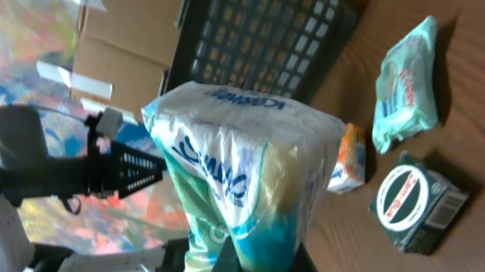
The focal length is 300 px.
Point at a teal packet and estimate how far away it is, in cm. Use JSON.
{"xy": [406, 116], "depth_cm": 27.4}
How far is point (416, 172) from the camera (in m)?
0.241
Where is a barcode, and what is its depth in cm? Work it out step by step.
Location: (449, 204)
Endpoints: (433, 227), (458, 191)
Size in the image = √((458 - 433)² + (227 - 191)²) = 44 px
Actual size ≈ 3.2 cm
Depth = focal length × actual size / size in the image = 300 × 3.2 / 44 = 21.8 cm
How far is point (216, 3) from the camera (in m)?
0.470
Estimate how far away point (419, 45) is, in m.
0.292
